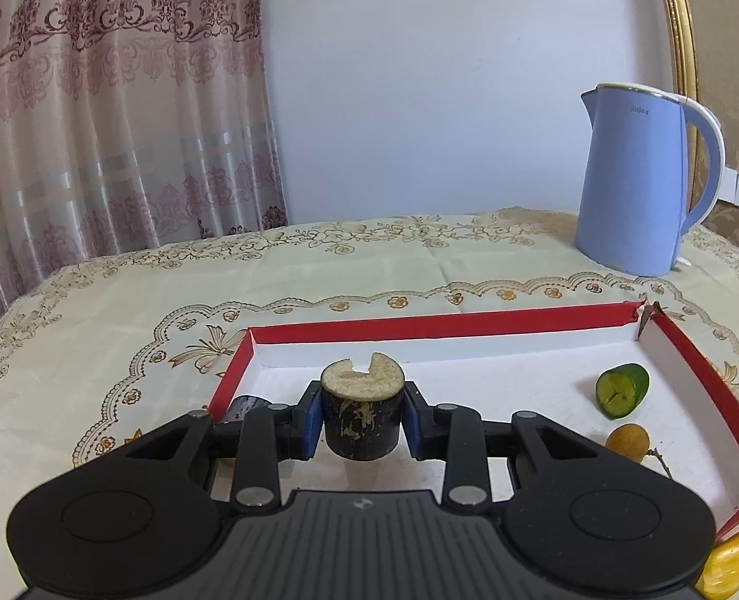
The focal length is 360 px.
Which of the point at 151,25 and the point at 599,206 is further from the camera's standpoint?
the point at 151,25

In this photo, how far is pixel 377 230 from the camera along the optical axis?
503mm

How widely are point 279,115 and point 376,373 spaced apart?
120.4 cm

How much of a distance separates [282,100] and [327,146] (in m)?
0.23

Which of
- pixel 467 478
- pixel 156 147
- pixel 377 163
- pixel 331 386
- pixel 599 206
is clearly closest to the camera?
pixel 467 478

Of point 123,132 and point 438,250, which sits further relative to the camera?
point 123,132

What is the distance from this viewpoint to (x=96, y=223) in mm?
680

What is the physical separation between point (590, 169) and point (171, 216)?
92.9cm

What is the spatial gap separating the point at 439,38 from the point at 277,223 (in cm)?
85.2

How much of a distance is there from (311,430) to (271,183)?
1.24m

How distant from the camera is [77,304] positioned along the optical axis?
0.37m

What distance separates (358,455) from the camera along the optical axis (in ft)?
0.41

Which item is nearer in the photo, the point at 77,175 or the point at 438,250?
the point at 438,250

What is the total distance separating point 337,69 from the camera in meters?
0.95

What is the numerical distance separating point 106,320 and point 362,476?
13.39 inches

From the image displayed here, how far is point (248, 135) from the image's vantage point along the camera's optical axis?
1062mm

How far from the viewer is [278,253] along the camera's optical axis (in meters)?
0.45

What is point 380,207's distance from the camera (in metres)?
1.14

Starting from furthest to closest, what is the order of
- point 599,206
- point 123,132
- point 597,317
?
point 123,132 > point 599,206 > point 597,317

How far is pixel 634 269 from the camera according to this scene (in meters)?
0.35

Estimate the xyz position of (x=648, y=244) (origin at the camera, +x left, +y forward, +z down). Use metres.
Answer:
(-0.333, 0.336, -0.067)

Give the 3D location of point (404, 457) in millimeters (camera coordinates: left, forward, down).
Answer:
(-19, 180, 84)

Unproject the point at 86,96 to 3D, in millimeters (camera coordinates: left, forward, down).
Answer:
(678, 563, -495)
